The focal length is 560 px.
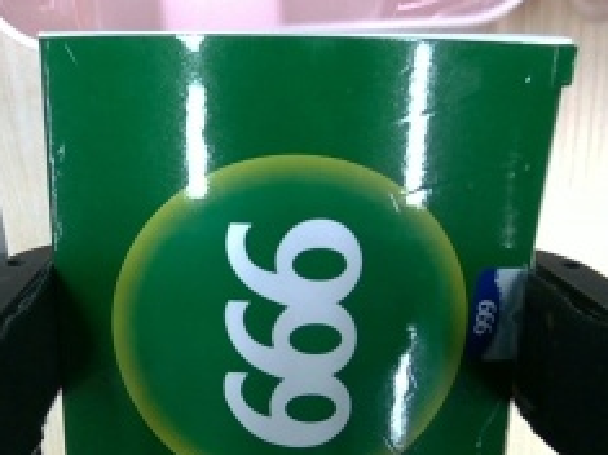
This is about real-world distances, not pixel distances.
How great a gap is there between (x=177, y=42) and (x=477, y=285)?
5.6cm

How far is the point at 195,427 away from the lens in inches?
3.40

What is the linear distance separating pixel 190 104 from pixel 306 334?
0.123ft

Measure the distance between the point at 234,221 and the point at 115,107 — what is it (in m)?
0.02

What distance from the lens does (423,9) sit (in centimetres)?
28.5

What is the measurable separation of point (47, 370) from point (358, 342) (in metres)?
0.05

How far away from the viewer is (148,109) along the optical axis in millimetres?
77

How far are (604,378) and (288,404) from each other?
0.04m

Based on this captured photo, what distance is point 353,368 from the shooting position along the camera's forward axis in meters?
0.09

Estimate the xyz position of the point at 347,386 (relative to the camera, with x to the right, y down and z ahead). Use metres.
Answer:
(0.006, 0.024, 0.086)

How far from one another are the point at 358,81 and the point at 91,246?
0.05 m

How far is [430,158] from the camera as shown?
0.268ft

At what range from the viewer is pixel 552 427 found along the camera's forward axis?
86mm

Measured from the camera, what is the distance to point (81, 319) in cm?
8.5

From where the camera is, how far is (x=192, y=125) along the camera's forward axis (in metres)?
0.08

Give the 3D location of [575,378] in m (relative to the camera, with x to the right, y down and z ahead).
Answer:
(0.037, 0.021, 0.082)

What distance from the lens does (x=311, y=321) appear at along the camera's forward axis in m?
0.08

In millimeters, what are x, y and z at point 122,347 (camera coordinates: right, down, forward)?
(-28, 19, 85)
